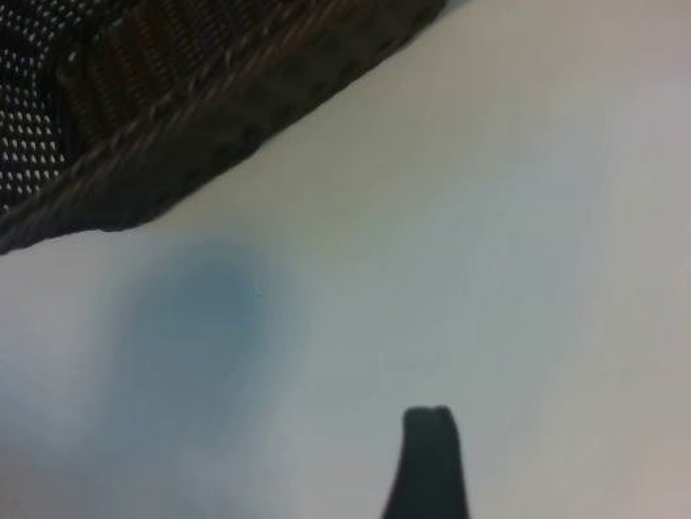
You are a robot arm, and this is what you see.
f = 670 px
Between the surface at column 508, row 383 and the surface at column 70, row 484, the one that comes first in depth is the surface at column 508, row 383.
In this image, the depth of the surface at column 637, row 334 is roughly 301 mm.
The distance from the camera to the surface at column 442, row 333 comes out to 337 mm.
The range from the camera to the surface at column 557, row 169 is 334 mm.
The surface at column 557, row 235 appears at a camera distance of 326 mm.
